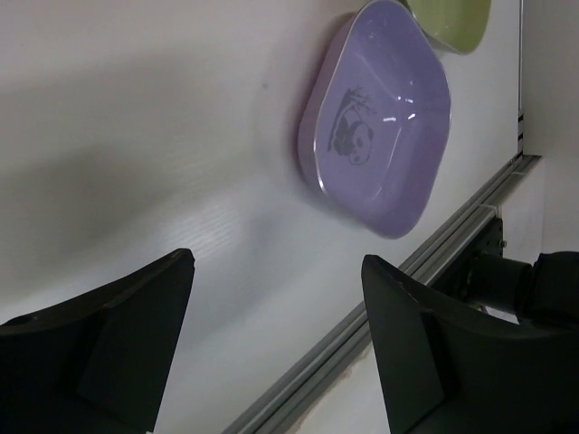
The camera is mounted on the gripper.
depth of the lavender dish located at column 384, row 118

11.3 inches

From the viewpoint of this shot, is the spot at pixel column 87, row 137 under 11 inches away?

yep

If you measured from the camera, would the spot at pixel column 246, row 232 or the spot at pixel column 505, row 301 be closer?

the spot at pixel column 246, row 232

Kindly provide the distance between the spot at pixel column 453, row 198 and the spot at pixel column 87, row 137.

14.5 inches

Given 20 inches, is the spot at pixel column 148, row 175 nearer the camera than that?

yep

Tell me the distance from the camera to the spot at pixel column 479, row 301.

16.7 inches

